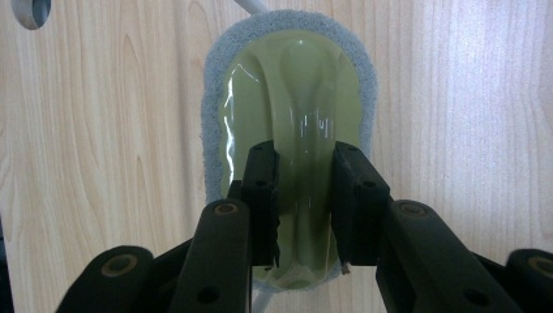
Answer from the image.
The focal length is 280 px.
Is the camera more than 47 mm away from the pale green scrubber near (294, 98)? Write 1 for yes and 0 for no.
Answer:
1
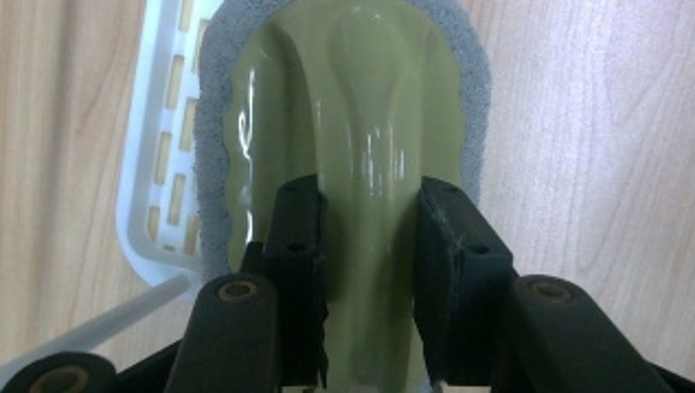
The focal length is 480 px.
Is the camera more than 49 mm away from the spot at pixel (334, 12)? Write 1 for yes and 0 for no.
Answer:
1
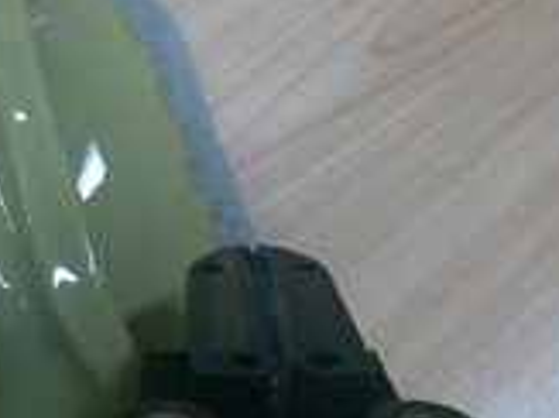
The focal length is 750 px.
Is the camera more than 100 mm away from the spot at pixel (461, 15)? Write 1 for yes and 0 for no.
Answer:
1
